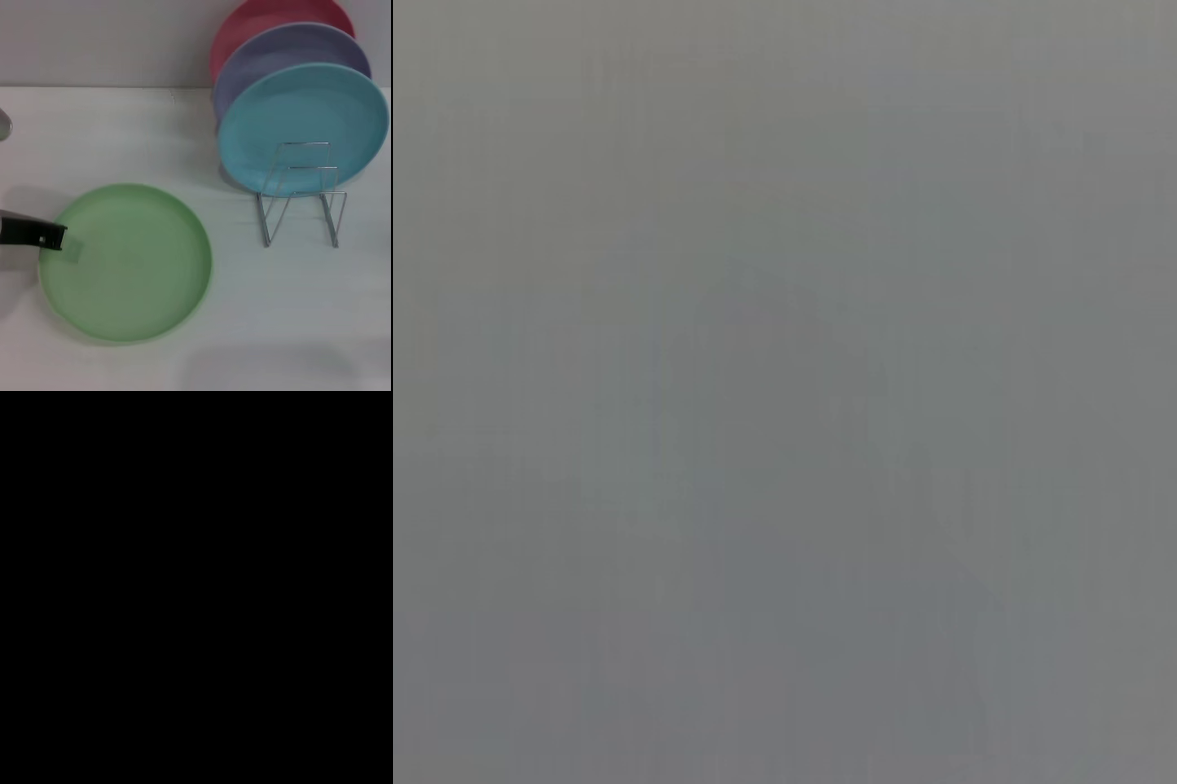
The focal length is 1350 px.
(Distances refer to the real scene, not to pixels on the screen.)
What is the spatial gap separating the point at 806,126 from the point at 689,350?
82 mm

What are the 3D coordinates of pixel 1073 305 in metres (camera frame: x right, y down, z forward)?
(0.090, -0.027, 0.419)

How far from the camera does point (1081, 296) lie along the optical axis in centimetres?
42.0

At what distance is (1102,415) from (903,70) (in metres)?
0.129

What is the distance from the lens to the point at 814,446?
412mm

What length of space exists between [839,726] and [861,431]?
0.088 meters

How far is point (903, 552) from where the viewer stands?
40.4cm

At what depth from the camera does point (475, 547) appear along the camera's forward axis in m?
0.410

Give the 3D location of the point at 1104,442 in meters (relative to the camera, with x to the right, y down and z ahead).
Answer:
(0.098, 0.015, 0.409)

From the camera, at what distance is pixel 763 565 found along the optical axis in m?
0.404

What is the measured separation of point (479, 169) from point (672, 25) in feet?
0.252

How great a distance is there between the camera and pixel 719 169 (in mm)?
435

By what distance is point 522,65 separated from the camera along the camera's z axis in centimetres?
44.7

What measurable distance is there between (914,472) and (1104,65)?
5.78 inches

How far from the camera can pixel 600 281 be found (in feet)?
1.404

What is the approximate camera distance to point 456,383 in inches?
16.64

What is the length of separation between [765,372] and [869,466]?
43 millimetres

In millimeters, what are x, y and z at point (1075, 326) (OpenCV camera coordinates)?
(90, -21, 418)
